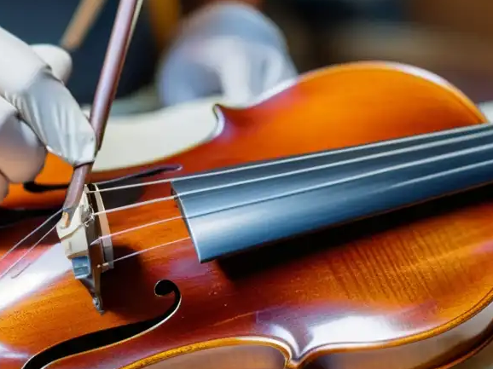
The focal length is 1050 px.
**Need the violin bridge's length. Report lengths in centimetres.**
4

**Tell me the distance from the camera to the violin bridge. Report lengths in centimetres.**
34

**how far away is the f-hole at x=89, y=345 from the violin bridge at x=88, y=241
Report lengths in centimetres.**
4

